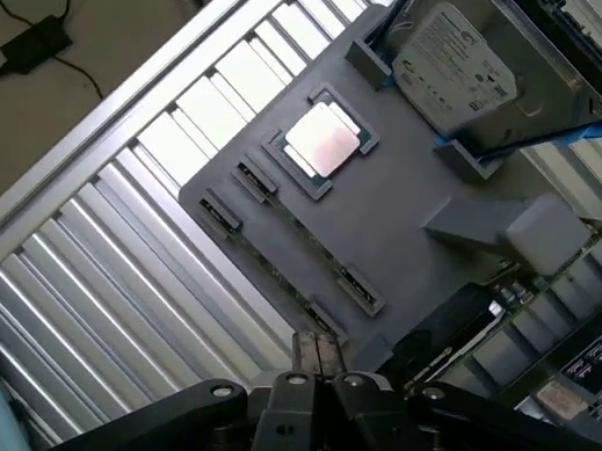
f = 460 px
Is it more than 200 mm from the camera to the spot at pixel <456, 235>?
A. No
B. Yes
B
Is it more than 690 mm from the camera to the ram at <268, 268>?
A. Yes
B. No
B
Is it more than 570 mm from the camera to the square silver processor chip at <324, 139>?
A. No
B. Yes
A
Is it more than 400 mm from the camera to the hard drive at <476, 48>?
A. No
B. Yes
A
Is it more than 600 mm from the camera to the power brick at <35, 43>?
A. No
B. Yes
B
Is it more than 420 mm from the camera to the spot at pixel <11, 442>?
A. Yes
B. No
B
